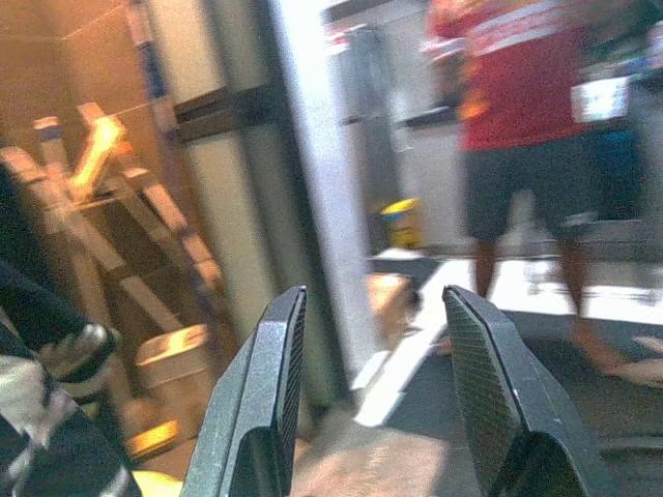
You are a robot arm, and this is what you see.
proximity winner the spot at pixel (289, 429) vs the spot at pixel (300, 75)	The spot at pixel (289, 429).
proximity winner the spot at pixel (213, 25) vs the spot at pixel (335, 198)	The spot at pixel (213, 25).
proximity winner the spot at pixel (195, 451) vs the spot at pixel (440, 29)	The spot at pixel (195, 451).
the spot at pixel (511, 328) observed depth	0.087 m.
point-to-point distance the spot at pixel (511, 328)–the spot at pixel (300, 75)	1.023 m.
